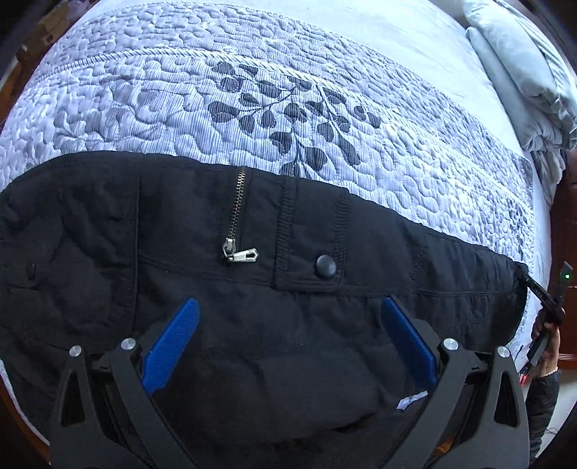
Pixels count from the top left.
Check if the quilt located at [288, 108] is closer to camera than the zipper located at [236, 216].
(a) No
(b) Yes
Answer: a
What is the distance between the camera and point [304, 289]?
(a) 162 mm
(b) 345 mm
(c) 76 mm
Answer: a
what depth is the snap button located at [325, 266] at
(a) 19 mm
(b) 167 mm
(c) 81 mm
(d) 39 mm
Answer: b
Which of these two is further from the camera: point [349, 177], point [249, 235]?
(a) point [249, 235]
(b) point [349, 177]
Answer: b
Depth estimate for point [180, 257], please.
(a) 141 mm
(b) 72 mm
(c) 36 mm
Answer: a
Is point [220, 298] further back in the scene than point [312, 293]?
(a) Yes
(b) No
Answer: b
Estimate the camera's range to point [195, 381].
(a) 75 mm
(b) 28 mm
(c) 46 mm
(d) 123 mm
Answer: d
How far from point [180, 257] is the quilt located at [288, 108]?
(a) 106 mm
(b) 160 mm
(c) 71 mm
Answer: b
